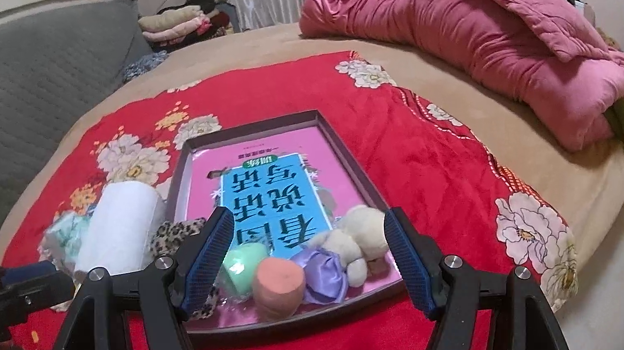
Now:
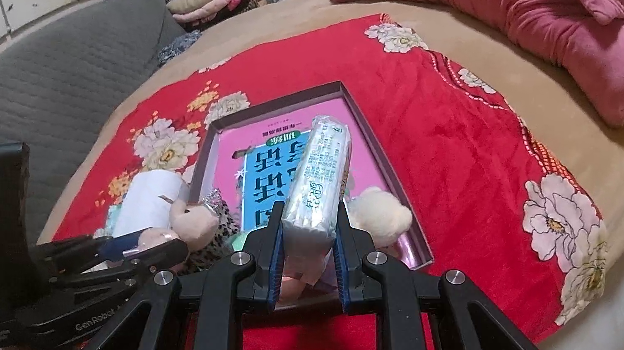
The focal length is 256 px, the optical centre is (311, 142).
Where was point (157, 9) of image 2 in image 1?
[130, 23]
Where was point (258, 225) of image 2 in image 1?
[240, 243]
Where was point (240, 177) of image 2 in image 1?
[217, 197]
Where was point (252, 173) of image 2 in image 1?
[230, 193]
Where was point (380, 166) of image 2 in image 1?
[360, 189]
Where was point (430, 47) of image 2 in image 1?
[398, 84]
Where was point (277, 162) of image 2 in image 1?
[256, 183]
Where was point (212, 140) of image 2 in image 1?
[186, 159]
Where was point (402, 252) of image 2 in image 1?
[389, 265]
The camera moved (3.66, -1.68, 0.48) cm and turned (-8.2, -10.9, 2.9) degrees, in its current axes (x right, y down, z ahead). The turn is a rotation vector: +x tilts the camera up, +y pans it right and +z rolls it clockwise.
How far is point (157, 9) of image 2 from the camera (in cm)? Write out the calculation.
In image 1: (130, 23)
Lens distortion: too large to triangulate
Depth ≈ 140.7 cm
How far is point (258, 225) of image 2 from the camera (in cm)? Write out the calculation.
In image 1: (240, 243)
Lens distortion: too large to triangulate
Depth ≈ 26.0 cm
